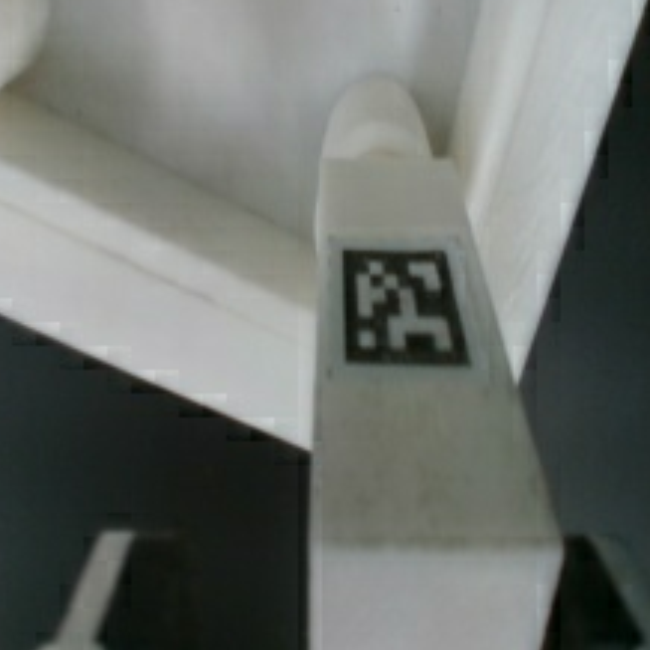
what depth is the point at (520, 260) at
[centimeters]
12.6 centimeters
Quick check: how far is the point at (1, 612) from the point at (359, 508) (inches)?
8.8 inches
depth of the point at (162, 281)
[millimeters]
133 millimeters
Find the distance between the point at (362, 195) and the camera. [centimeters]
10.5 centimeters
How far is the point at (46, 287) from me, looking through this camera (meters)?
0.133 meters
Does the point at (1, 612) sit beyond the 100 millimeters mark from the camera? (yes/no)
yes
